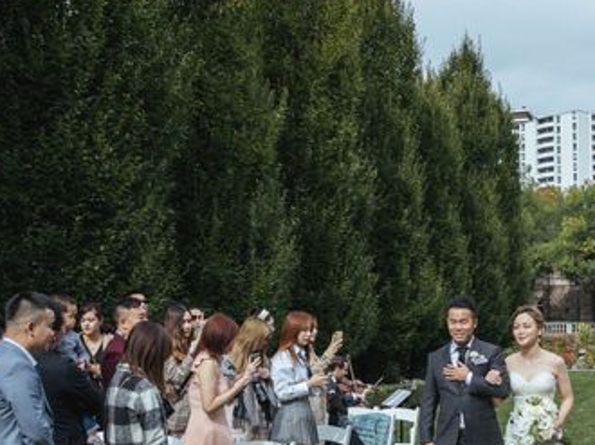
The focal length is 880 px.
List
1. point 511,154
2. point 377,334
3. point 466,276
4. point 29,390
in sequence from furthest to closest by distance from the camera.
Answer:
point 511,154 → point 466,276 → point 377,334 → point 29,390

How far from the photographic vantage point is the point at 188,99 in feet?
42.3

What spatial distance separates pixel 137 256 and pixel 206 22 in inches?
209

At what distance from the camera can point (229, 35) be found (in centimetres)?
1535

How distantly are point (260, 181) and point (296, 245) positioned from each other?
2664 mm

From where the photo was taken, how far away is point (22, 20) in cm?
1110

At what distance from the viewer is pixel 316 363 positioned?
33.2 ft

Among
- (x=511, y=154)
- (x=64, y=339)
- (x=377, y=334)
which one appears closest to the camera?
(x=64, y=339)

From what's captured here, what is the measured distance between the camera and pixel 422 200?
2457cm

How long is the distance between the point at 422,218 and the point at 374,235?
2327 millimetres

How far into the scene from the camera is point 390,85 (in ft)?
74.5

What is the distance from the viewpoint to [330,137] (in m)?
18.9

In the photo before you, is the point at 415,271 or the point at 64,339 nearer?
the point at 64,339

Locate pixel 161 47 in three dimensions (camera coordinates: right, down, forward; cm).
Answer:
(-181, -234, 1234)

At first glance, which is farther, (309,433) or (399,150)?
(399,150)

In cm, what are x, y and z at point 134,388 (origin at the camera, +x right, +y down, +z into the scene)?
(-119, 121, 650)

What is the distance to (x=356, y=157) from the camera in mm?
18871

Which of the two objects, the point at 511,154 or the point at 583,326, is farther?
the point at 583,326

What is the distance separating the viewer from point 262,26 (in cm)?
1783

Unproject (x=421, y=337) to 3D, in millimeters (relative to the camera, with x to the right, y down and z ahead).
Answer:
(3352, 3130, 23617)

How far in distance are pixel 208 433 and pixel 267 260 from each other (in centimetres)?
732

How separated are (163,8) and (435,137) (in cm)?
1515

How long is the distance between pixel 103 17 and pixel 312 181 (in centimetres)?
776
